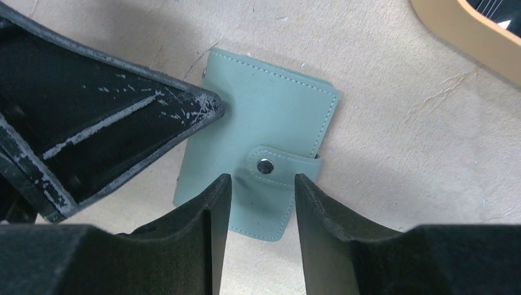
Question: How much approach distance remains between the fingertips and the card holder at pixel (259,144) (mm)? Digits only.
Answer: 22

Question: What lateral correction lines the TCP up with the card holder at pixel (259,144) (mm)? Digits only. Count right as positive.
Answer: -2

